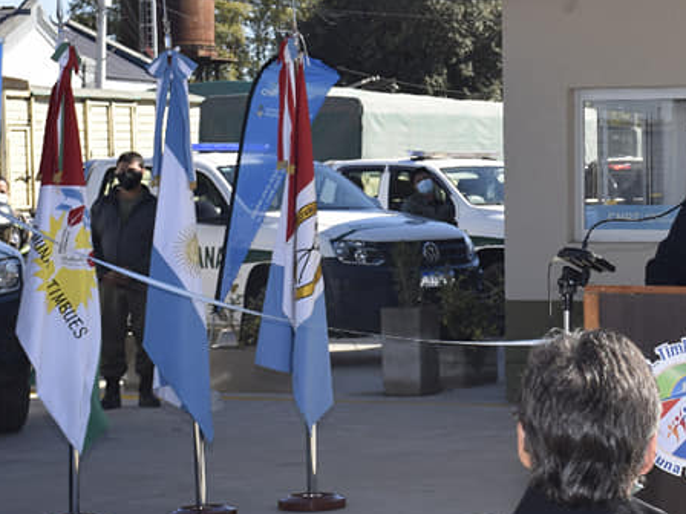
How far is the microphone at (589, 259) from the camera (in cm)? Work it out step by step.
Opposite edges: (556, 253), (616, 268)
Physical span across the line of sight ≈ 23.3 cm
Apparent span = sqrt((616 - 556)^2 + (268 - 253)^2) = 62 px
Focal length ≈ 1650 px
Depth = focal length * physical span / apparent span = 1650 * 23.3 / 62 = 620.1 cm
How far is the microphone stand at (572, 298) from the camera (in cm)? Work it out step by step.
Opposite edges: (581, 268), (563, 330)
Physical span across the line of sight ≈ 24.6 cm
Apparent span = sqrt((581 - 563)^2 + (330 - 268)^2) = 65 px
Depth = focal length * physical span / apparent span = 1650 * 24.6 / 65 = 624.5 cm
